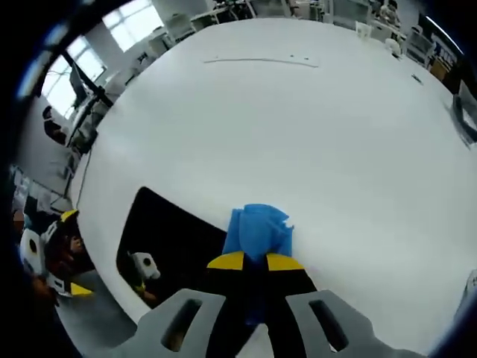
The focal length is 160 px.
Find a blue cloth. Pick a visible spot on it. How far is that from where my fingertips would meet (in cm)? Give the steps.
Where the fingertips would meet: at (261, 246), depth ≈ 12.8 cm
Blue cloth: at (257, 233), depth ≈ 10.8 cm
Ahead = object depth − fingertip depth = 10.8 − 12.8 = -2.0 cm
Right of the fingertips ≈ -0.5 cm
Down from the fingertips ≈ -1.9 cm
Total distance = √(ahead² + right² + down²) = √((-2.0)² + (-0.5)² + (-1.9)²) = 2.8 cm
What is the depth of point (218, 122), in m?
0.219
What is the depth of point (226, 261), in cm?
9.0
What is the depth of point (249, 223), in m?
0.111
